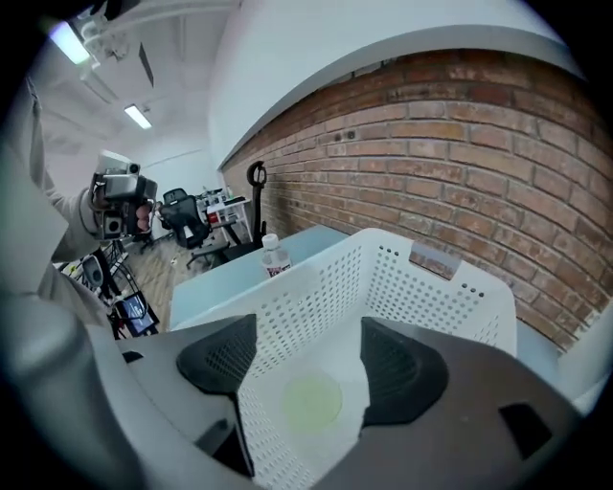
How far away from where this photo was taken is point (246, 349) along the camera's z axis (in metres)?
0.077

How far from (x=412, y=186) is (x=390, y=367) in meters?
0.510

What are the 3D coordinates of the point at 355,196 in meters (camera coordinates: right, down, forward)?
(0.216, -0.214, 0.584)

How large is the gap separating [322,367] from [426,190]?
54.2 cm

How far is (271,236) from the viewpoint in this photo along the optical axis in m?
0.271

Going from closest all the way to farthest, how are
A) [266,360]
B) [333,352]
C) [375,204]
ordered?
1. [266,360]
2. [333,352]
3. [375,204]

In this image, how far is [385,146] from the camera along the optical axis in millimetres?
394

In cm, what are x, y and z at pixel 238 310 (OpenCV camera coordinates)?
(-7.8, 7.5, 15.1)

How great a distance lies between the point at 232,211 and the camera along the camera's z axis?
82.39 inches

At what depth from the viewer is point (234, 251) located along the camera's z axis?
1155 millimetres

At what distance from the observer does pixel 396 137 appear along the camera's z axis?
0.351 meters

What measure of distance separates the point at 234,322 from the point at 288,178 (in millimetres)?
1036

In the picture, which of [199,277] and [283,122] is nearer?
[199,277]

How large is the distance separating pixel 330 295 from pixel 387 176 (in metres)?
0.451

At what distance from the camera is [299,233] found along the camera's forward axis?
77.5cm

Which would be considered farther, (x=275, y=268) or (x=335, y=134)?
(x=335, y=134)

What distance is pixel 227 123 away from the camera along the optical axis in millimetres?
1258

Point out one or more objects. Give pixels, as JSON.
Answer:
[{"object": "small clear bottle", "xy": [274, 256]}, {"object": "pale green cup", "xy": [311, 403]}]
